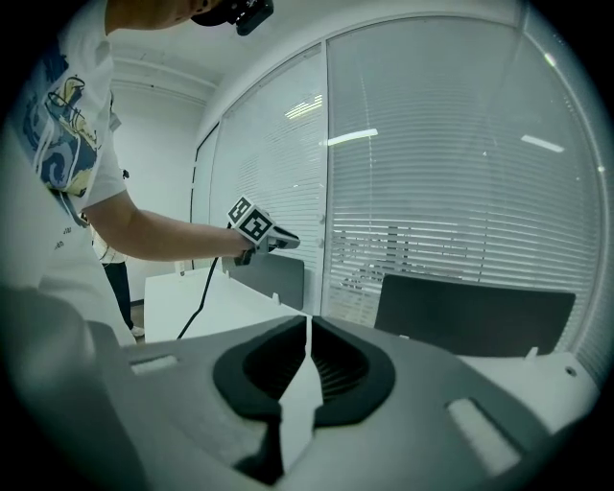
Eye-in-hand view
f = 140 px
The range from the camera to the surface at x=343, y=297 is five hundred sixteen millimetres.
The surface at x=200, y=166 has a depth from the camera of one thousand five hundred thirty-three millimetres.
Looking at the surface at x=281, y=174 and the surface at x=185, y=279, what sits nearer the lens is the surface at x=281, y=174.
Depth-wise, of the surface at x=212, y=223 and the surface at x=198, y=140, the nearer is the surface at x=212, y=223.
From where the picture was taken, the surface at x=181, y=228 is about two hundred thirty-eight millimetres away.
